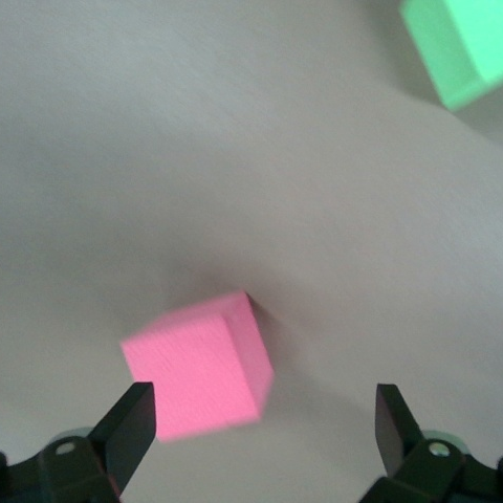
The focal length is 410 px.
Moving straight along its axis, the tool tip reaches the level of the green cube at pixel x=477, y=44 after 2.9 cm.
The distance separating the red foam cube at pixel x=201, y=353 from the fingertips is 6.2 cm.
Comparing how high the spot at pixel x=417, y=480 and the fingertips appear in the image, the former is lower.
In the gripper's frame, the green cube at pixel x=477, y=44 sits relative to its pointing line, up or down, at 15.5 cm up.
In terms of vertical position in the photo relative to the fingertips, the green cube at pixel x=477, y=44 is further up.
